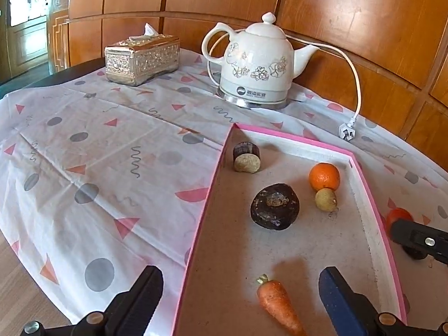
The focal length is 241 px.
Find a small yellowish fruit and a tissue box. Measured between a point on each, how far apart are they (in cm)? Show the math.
Small yellowish fruit: at (325, 199), depth: about 25.7 cm
Tissue box: at (142, 59), depth: about 44.0 cm
Offset in the image plane: about 44.8 cm
Depth offset = 44.0 - 25.7 = 18.3 cm
Distance = sqrt(offset in the image plane^2 + depth offset^2) = sqrt(44.8^2 + 18.3^2) = 48.4 cm
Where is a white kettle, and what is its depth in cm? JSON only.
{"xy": [260, 66], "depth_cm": 38.9}
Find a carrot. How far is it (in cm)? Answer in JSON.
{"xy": [282, 307], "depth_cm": 16.5}
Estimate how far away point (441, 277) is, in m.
0.239
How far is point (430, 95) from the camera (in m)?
0.373
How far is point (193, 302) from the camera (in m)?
0.174
